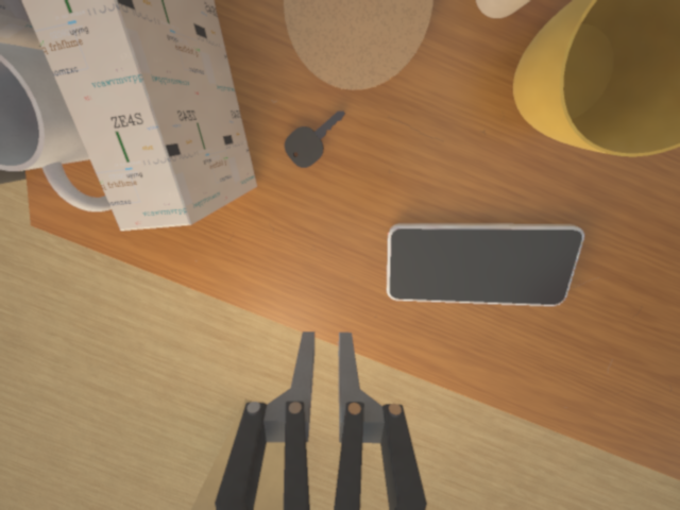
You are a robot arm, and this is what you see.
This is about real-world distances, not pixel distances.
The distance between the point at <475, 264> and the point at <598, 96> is 13.2cm.
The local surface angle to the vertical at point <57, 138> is 0 degrees.
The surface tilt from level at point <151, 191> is 0 degrees.
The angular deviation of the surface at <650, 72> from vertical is 9 degrees.
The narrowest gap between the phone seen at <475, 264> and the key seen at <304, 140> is 7.9cm.
